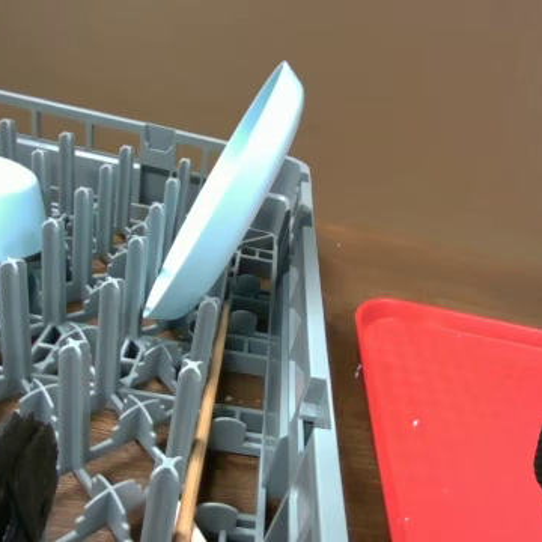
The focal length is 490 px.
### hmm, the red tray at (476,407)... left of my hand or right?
For the red tray at (476,407), it's right.

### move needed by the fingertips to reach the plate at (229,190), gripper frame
About 32 millimetres left, 4 millimetres up and 157 millimetres forward.

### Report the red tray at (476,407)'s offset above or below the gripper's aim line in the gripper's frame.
The TCP, moving up or down in the gripper's own frame to center on the red tray at (476,407), needs to go 190 millimetres down.

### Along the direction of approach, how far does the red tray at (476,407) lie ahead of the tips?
225 millimetres from the fingertips.

